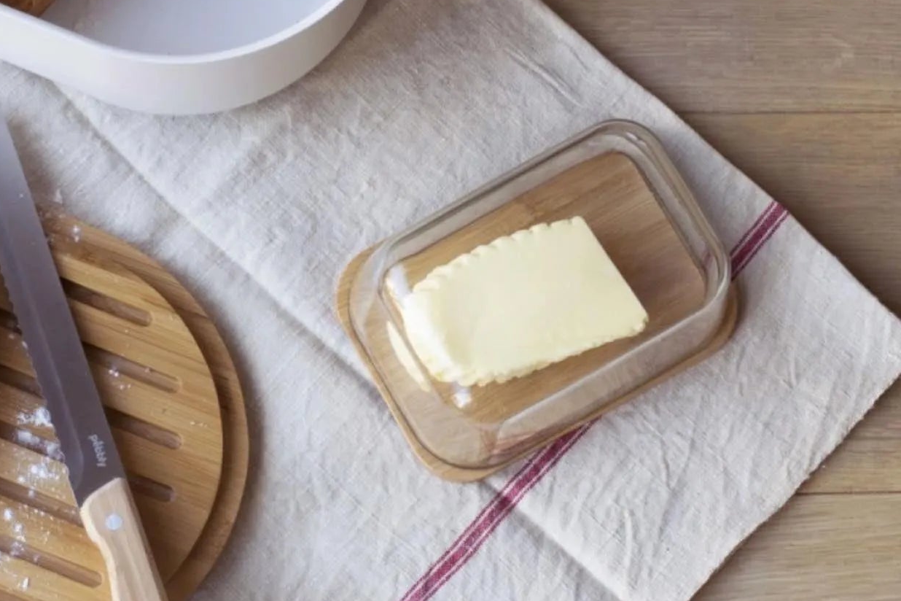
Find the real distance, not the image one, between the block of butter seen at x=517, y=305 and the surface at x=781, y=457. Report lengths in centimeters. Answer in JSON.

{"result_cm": 15.4}

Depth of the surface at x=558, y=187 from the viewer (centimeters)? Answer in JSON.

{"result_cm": 93.5}

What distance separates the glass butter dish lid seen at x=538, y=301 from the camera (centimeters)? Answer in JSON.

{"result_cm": 87.9}

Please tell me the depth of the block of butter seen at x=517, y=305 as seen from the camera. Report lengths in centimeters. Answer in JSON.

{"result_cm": 88.0}

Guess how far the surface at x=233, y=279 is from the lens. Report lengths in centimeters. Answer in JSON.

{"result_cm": 94.0}

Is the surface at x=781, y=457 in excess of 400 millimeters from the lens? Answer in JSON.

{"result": true}

